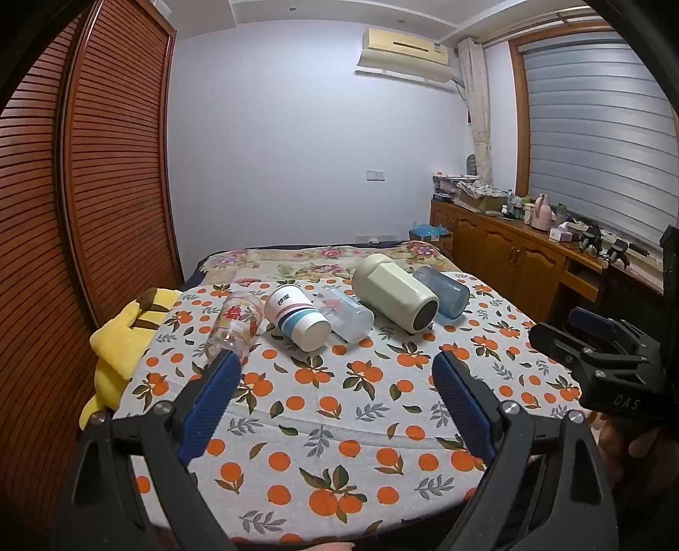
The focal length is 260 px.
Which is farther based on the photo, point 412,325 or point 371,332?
point 371,332

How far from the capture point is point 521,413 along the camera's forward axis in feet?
0.20

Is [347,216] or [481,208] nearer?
[481,208]

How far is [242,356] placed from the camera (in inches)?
11.91

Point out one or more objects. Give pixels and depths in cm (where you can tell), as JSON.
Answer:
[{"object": "white striped cup", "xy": [297, 316], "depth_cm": 33.6}, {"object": "orange-print cloth", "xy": [340, 424], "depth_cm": 24.1}, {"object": "large cream cup", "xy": [395, 295], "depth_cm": 38.1}, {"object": "frosted clear cup", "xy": [348, 316]}, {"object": "wooden slatted wardrobe", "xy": [85, 191]}, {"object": "yellow cloth", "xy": [123, 339], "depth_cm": 41.9}]

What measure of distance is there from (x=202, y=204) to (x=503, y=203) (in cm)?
253.3

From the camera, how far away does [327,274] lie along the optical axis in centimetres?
123.6

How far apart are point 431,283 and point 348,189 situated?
197.3cm

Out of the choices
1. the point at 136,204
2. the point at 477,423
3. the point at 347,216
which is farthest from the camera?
the point at 347,216

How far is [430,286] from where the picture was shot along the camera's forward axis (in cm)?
44.5

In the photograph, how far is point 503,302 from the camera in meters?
0.47

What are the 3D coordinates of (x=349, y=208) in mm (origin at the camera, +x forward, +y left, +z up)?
(2309, -105, 662)

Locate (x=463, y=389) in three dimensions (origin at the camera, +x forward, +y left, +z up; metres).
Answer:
(0.081, -0.046, -0.039)

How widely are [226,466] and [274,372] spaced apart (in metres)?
0.14

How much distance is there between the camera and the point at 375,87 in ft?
6.10

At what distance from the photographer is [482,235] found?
1712 mm

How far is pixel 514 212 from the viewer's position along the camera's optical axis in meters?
1.65

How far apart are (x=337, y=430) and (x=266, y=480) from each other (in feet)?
0.29
